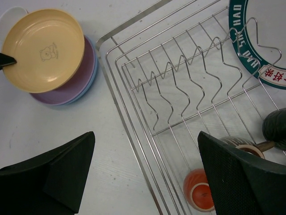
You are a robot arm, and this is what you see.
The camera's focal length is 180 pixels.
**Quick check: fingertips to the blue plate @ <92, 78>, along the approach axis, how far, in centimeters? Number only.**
23.9

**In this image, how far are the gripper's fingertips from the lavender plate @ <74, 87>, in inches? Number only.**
13.0

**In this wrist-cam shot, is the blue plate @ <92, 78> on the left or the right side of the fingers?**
left

